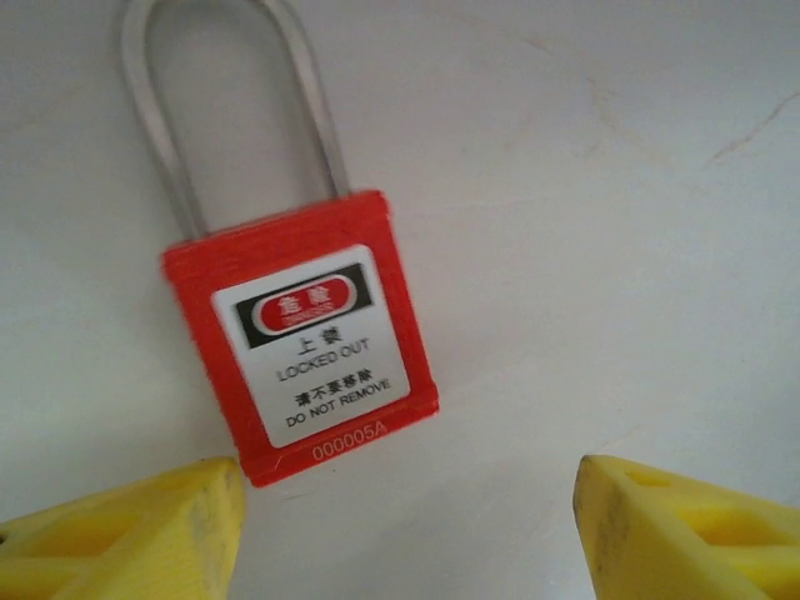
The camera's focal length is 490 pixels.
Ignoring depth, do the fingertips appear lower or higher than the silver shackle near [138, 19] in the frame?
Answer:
The fingertips are lower in the frame.
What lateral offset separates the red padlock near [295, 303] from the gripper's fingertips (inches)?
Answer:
I'd say 0.8 inches to the left.
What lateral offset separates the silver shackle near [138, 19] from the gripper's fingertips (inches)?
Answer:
I'd say 1.9 inches to the left.
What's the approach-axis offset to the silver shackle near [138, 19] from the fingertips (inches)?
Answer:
Still 1.1 inches.
